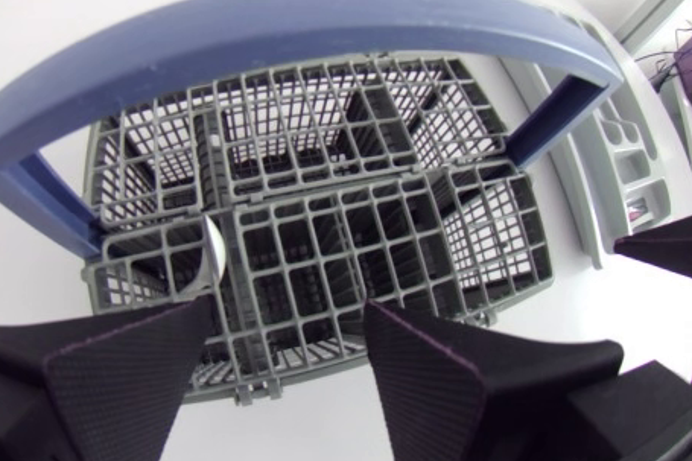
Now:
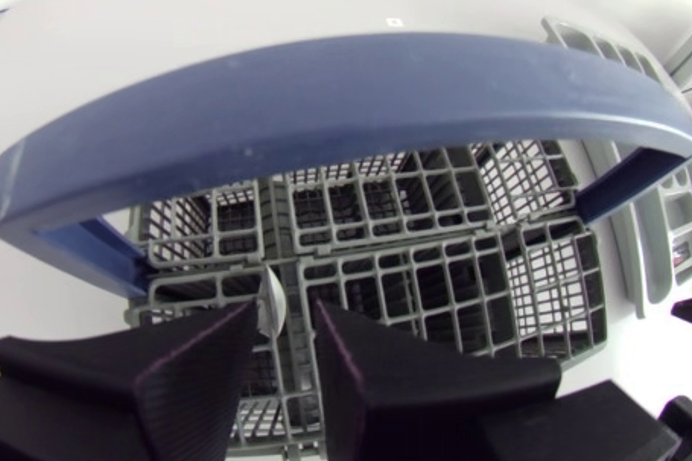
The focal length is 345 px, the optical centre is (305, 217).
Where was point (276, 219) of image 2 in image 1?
[214, 180]
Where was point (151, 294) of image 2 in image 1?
[104, 252]
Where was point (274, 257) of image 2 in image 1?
[213, 209]
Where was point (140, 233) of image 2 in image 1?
[93, 199]
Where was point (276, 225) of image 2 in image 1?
[215, 185]
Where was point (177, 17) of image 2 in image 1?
[125, 10]
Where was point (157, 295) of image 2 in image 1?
[109, 253]
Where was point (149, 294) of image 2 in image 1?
[103, 252]
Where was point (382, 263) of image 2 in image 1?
[312, 207]
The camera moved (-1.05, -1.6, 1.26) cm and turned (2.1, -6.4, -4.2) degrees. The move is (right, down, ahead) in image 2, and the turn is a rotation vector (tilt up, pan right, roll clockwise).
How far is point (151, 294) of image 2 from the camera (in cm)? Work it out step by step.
Same point in image 1: (104, 252)
Lens distortion: too large to triangulate
Estimated depth ≈ 12.1 cm
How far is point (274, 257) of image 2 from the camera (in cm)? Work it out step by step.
Same point in image 1: (213, 209)
Lens distortion: small
Corrected for the turn = (213, 209) rotated by (-2.1, 6.4, 4.2) degrees = (254, 217)
Shift in y = 217 - 257 = -40 px
Pixels from centre = 217 - 217 = 0 px
Depth = (focal length × move down - pixels from centre × move ahead) / shift = (345 × (-1.6) - 0 × 1.26) / (-40) = (-552 - 0) / (-40) = -552 / (-40) = 13.8 cm
